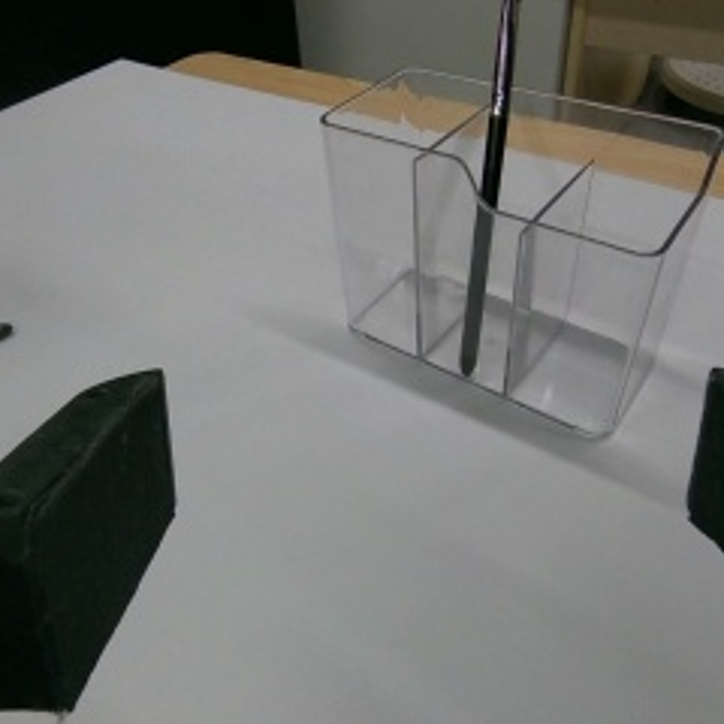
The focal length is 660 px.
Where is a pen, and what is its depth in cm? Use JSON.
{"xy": [505, 52], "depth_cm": 23.9}
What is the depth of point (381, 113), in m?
0.26
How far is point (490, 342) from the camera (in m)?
0.25
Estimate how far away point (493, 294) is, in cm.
23.5
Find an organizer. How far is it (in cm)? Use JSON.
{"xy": [607, 167], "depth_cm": 24.3}
